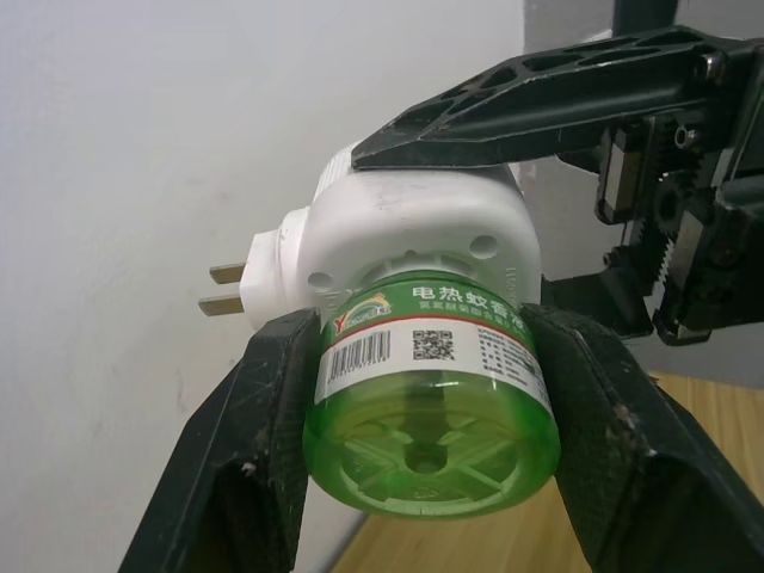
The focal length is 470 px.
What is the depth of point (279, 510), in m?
0.06
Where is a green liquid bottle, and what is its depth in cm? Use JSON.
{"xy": [430, 413], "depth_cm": 6.7}
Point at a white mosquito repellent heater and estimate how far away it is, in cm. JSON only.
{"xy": [418, 245], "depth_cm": 9.1}
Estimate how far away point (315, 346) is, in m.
0.09
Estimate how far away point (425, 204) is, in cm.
8.9
